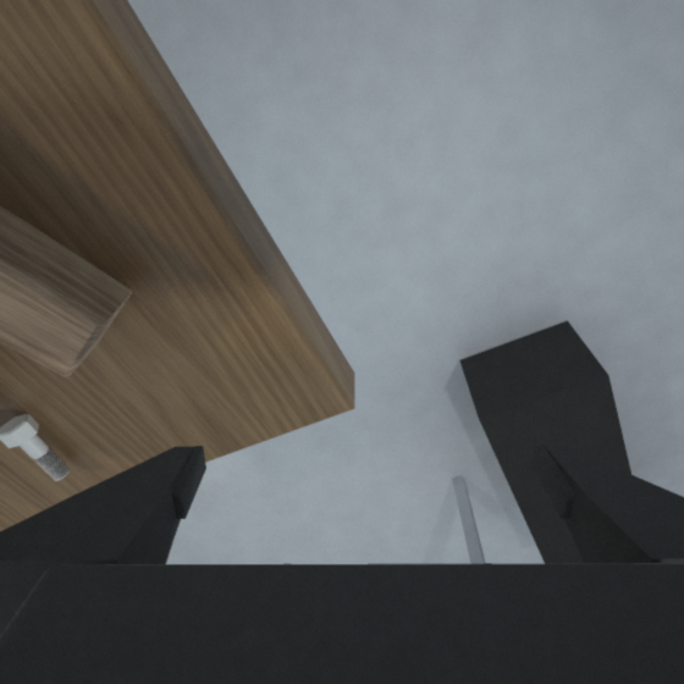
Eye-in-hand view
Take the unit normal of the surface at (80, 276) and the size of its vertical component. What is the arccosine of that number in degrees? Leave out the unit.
90
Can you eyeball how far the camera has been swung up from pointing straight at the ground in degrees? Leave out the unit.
34
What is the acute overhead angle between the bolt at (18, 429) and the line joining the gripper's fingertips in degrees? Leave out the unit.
72
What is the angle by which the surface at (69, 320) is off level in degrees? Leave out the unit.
0
